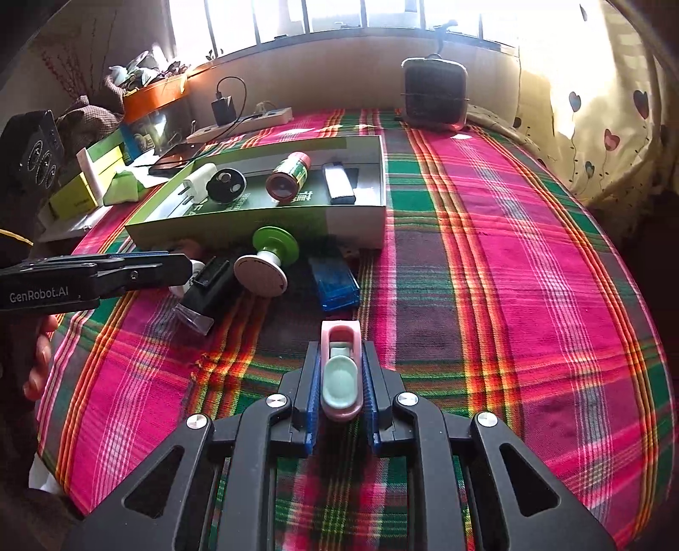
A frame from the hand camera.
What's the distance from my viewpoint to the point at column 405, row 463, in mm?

about 92 mm

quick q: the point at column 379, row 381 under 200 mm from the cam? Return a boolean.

true

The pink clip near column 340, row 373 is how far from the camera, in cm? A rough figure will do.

about 10 cm

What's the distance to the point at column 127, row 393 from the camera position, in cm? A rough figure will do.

about 12 cm

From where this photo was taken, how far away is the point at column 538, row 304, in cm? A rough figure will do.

about 13 cm

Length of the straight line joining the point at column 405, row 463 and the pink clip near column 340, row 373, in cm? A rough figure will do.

about 5 cm

